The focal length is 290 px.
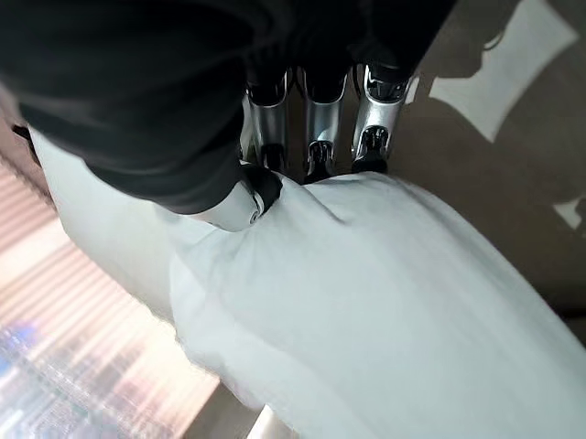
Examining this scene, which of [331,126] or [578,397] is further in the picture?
[331,126]

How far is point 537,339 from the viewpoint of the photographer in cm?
9.1

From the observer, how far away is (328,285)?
0.324ft

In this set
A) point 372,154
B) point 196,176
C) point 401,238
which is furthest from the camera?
point 372,154

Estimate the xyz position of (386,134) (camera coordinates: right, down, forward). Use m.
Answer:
(0.047, -0.043, 0.126)

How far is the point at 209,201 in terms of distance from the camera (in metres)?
0.083

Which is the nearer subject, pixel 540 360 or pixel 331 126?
pixel 540 360

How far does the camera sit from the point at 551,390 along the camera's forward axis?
0.096 m

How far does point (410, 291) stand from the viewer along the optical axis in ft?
0.310

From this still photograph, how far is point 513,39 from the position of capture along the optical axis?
0.664 ft

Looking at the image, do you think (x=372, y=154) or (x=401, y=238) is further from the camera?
(x=372, y=154)

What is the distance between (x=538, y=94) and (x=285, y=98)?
21.6 cm

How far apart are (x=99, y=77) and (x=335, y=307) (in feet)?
0.285

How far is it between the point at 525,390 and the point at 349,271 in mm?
78

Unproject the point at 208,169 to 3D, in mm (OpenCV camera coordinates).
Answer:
(-18, -16, 74)

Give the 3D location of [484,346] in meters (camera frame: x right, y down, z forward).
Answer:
(0.067, 0.037, 0.095)

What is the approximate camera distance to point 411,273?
96mm

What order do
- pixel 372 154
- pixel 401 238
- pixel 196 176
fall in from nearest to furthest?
1. pixel 196 176
2. pixel 401 238
3. pixel 372 154

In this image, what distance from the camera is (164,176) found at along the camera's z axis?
72 mm

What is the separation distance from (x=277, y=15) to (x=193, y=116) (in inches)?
1.32

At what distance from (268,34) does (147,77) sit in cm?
3.6

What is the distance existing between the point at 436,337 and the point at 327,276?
0.131 feet

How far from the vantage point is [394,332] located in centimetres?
9.4
